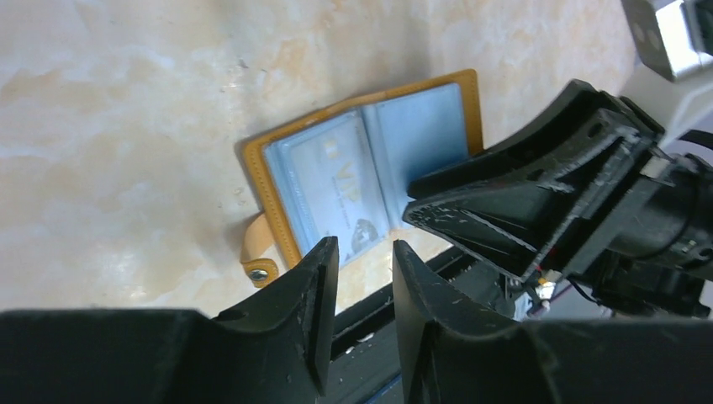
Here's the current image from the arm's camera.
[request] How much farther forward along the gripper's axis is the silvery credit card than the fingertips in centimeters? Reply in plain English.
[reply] 8.0 centimetres or so.
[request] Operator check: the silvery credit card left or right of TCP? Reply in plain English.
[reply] Easy: left.
